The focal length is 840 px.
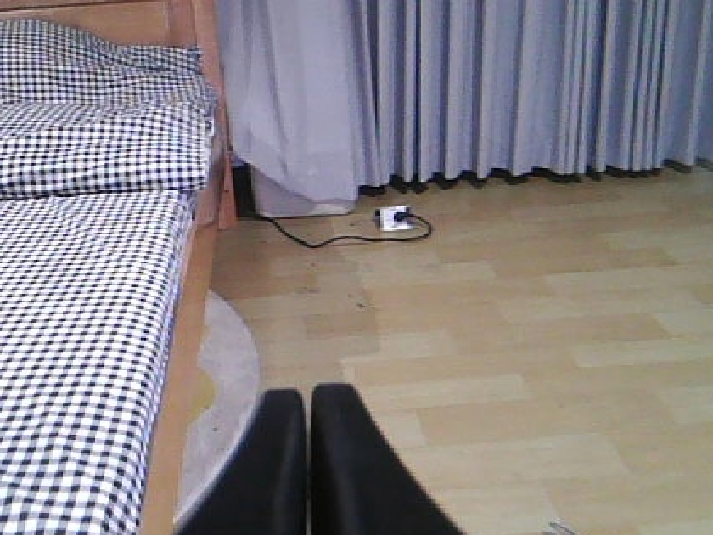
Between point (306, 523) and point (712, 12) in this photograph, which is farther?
point (712, 12)

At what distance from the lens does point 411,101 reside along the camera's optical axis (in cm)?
278.0

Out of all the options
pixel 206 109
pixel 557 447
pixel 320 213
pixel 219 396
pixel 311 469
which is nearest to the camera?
pixel 311 469

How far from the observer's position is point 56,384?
979 millimetres

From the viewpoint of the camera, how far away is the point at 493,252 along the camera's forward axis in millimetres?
2454

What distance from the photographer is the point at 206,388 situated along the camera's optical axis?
1.816m

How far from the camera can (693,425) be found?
170.6 centimetres

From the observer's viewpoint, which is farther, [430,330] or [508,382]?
[430,330]

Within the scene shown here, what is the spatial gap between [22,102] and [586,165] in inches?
73.97

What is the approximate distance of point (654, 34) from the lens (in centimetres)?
278.3

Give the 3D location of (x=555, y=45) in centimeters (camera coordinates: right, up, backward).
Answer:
(65.2, 73.0, -279.7)

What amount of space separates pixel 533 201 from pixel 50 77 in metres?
1.558

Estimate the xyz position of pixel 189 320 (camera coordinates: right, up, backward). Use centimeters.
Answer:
(-28.6, -9.1, -143.7)

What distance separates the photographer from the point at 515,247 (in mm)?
2488

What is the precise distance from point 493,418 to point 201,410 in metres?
0.594

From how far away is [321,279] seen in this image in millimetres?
2331

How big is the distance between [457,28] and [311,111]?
1.817 ft

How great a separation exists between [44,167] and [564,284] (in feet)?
4.412

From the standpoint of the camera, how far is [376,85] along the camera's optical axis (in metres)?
2.751

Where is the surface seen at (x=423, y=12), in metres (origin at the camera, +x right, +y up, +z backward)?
(0.212, 0.805, -2.661)

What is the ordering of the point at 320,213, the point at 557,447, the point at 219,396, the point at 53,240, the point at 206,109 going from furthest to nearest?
1. the point at 320,213
2. the point at 206,109
3. the point at 219,396
4. the point at 557,447
5. the point at 53,240

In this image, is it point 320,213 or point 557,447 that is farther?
point 320,213

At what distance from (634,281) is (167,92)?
4.335 ft
